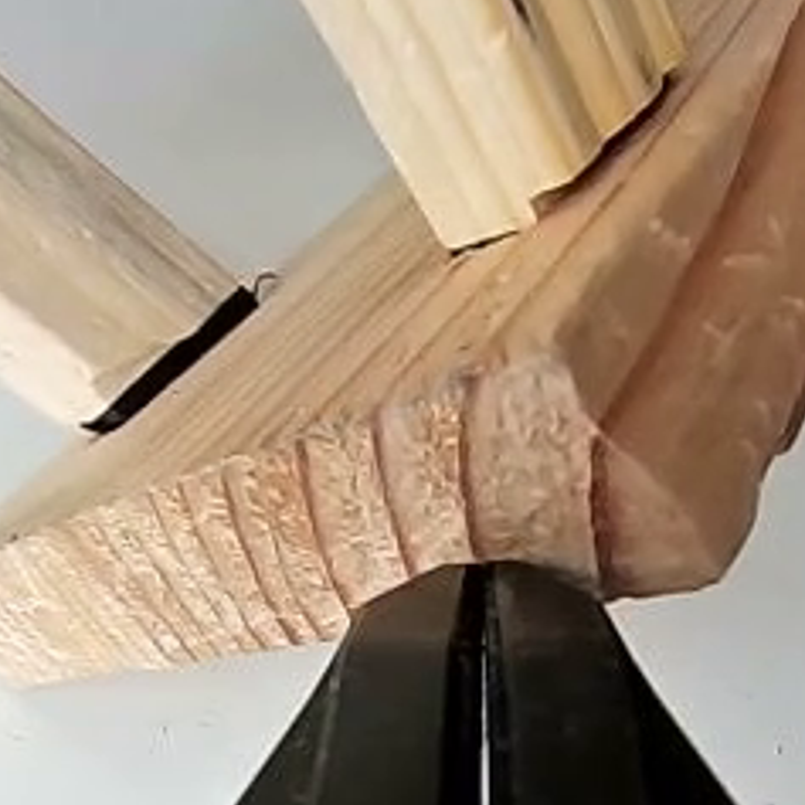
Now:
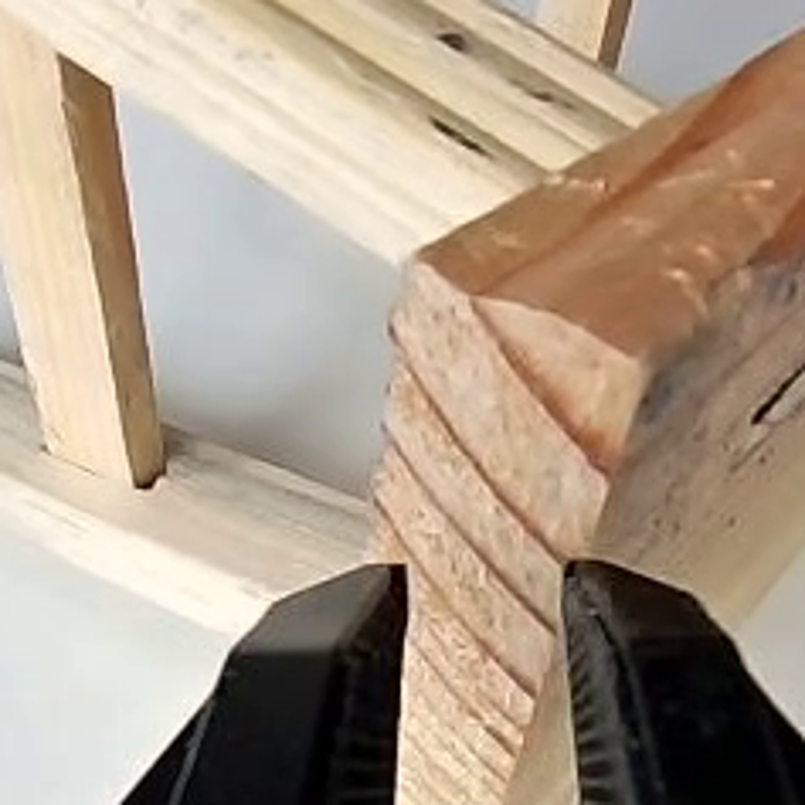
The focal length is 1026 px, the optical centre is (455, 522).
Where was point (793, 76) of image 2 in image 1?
moved
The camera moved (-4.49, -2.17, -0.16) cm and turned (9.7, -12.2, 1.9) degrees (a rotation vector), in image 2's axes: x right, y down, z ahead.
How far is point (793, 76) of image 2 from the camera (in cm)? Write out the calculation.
In image 1: it moved, so can't triangulate
Estimated depth ≈ 12.6 cm
